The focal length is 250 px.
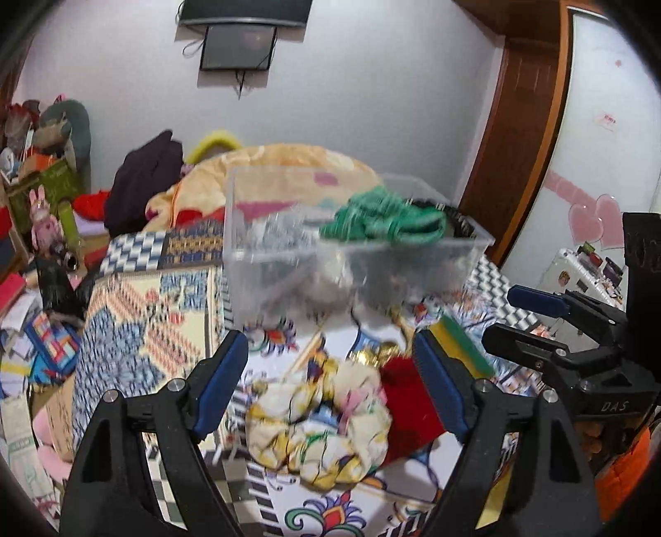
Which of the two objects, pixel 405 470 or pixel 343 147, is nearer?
pixel 405 470

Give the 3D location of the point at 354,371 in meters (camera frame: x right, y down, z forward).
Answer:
(0.015, 0.067, 0.154)

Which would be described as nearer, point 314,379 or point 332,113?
point 314,379

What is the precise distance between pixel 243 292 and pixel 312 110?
1.57 meters

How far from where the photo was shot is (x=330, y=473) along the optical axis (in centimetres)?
9.9

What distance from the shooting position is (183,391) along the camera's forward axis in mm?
64

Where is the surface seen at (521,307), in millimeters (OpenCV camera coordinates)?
(162, 34, 170)

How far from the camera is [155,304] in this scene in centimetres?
18.9

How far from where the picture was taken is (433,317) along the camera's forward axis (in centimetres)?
23.5

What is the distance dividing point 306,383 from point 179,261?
18.7 cm

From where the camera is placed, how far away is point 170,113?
1057 millimetres

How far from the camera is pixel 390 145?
1.73m

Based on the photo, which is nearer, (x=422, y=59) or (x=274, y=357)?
(x=274, y=357)

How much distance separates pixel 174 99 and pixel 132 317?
1.49 metres

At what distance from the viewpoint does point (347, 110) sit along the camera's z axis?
4.755ft

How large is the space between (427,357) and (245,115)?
1594 mm

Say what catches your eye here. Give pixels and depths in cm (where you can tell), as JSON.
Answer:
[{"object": "wooden door", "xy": [521, 124], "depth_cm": 139.5}, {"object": "clear plastic bin", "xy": [351, 269]}, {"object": "peach blanket", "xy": [289, 161]}, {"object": "floral scrunchie", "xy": [318, 421], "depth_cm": 14.4}]

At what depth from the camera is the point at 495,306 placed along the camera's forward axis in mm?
267
